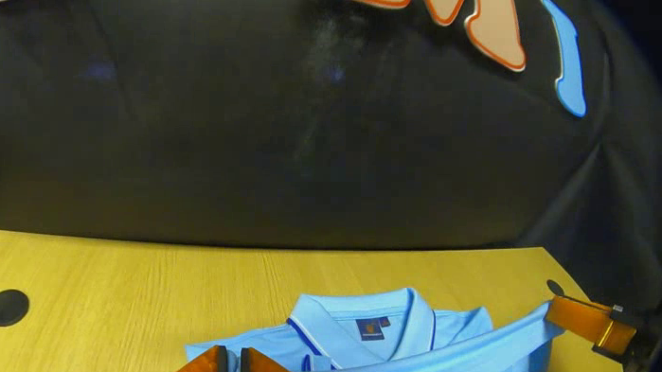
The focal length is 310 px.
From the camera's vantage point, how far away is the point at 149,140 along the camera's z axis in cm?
22.7

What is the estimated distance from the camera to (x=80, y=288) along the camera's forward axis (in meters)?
0.20

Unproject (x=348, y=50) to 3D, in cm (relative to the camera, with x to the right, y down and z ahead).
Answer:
(2.4, -13.8, 25.0)

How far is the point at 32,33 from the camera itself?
127 millimetres

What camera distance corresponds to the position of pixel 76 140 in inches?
7.75

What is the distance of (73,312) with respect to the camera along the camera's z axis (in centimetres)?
16.8

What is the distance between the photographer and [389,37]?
0.837 feet

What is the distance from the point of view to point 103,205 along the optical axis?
239mm

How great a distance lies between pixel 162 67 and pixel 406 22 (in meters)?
0.23

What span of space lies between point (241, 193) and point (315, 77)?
146mm

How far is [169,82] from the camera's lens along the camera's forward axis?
210 mm

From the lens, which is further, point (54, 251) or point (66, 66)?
point (54, 251)

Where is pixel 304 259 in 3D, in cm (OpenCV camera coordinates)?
(-2.9, 9.8, 34.7)

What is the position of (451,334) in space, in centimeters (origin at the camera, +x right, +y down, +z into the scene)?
(14.6, 17.2, 27.9)

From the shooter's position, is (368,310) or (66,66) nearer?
(66,66)

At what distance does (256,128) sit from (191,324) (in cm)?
20.6

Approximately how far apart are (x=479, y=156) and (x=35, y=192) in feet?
1.73

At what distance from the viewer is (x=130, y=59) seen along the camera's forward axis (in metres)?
0.18

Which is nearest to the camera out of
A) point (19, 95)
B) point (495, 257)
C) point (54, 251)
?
point (19, 95)

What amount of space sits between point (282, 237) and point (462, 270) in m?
0.28

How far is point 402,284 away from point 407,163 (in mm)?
162

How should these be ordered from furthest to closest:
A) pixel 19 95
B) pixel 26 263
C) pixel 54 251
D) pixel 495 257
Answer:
pixel 495 257 → pixel 54 251 → pixel 26 263 → pixel 19 95

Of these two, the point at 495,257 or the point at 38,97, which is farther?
the point at 495,257
